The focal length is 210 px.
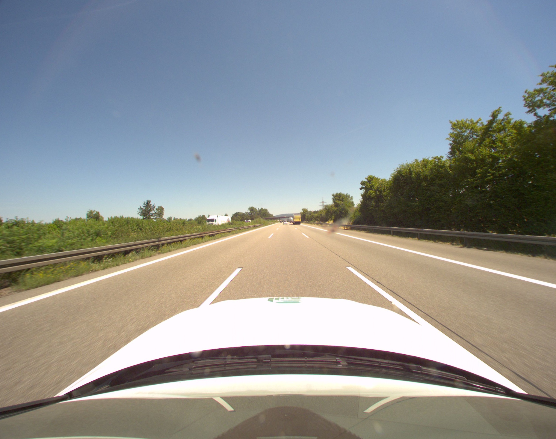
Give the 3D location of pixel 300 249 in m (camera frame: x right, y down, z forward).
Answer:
(0.98, 1.60, 10.80)

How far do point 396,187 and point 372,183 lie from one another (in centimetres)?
594

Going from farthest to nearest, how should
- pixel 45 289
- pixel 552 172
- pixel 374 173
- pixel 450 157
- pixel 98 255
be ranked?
pixel 374 173 > pixel 450 157 > pixel 552 172 > pixel 98 255 > pixel 45 289

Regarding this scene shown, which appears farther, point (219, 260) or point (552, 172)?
point (552, 172)

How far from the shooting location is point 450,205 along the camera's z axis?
1572cm

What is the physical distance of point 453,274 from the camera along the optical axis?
551 centimetres

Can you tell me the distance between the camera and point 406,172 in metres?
21.1

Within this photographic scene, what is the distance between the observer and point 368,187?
3091 centimetres

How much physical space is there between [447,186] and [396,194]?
757cm

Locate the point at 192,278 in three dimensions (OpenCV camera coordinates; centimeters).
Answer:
(-243, 161, 563)

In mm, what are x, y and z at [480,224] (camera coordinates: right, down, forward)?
(13030, 405, 13678)

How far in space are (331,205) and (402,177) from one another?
1664 inches

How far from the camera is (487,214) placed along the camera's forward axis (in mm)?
13728

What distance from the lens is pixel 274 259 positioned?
319 inches

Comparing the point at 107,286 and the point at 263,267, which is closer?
the point at 107,286

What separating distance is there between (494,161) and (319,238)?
1228 centimetres

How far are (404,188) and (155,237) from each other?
73.7ft

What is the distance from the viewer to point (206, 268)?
684cm

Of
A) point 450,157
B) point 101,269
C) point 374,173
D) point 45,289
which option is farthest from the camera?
point 374,173

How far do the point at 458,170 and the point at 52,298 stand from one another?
20.7 m

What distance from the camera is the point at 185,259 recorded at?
332 inches

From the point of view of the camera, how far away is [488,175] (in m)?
12.8

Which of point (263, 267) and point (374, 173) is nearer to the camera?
point (263, 267)
